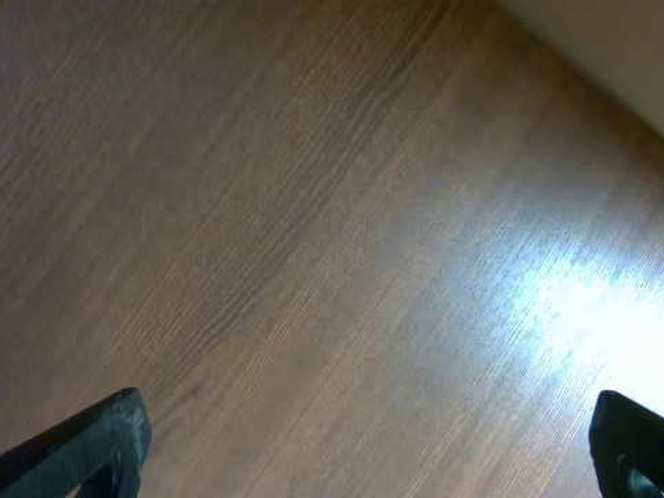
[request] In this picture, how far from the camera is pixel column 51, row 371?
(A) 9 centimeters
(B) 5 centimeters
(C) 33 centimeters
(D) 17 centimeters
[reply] C
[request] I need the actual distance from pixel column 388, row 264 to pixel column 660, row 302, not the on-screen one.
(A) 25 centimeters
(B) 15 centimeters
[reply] A
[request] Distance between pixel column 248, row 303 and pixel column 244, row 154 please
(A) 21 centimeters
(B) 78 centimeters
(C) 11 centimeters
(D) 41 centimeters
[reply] C
